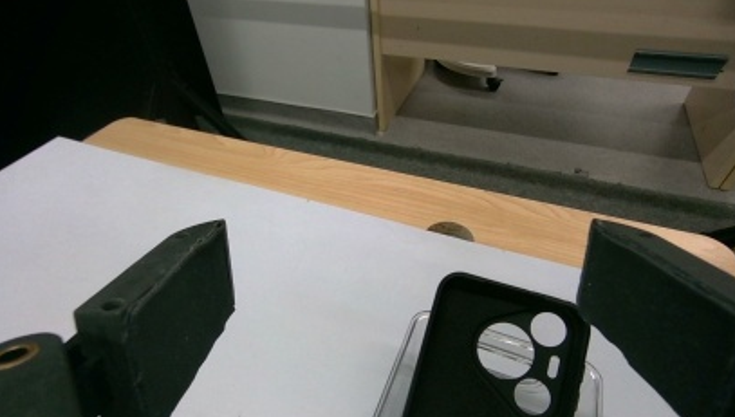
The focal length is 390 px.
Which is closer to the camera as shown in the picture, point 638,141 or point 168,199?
point 168,199

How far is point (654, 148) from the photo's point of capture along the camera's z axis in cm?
144.4

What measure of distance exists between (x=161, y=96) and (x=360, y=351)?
149.6 cm

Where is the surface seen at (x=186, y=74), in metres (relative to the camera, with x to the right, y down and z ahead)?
(-0.669, -0.496, 1.456)

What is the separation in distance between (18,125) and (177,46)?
0.536m

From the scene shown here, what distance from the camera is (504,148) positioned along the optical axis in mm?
1512

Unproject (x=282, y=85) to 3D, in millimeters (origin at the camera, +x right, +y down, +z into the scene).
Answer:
(-357, -518, 1658)

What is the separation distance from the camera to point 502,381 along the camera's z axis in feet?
0.665

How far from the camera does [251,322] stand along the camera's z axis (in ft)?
1.027

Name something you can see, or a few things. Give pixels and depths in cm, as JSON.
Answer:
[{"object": "tray", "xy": [396, 392], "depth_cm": 26.4}, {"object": "case", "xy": [495, 365], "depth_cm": 21.3}]

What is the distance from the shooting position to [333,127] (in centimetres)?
171.2

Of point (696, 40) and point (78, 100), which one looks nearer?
point (696, 40)

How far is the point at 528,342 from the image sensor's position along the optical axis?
208 mm

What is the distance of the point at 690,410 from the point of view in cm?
6.6

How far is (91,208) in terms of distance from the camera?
43.1 cm

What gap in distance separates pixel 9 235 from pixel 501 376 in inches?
19.29

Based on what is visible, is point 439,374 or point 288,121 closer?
point 439,374

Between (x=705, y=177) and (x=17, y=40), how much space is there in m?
2.104
